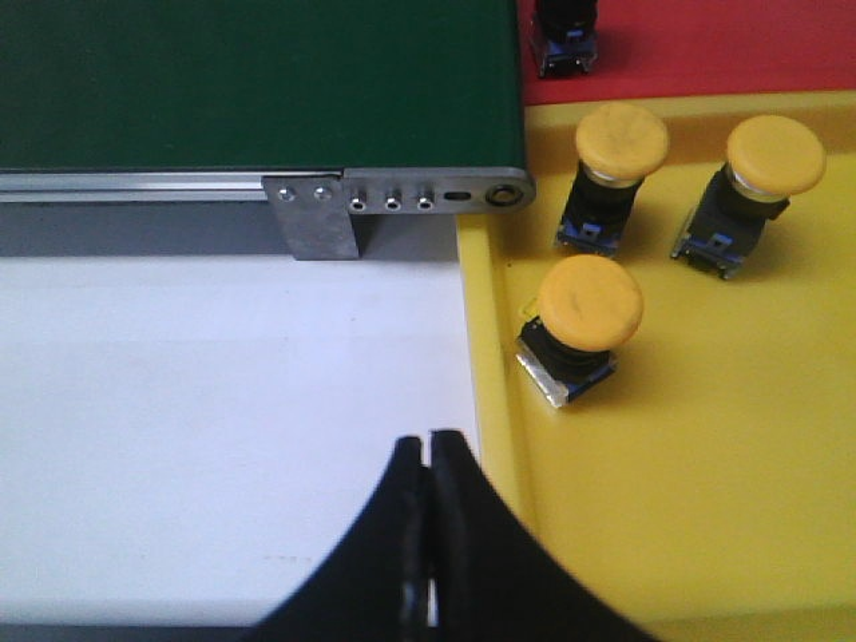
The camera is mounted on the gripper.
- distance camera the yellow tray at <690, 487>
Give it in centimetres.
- Close to 28 cm.
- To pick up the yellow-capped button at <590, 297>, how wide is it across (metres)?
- Somewhere near 0.04 m.
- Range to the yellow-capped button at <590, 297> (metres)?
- The yellow-capped button at <590, 297> sits about 0.24 m away.
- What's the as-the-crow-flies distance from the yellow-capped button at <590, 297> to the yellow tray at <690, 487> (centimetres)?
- About 11 cm, straight-line.
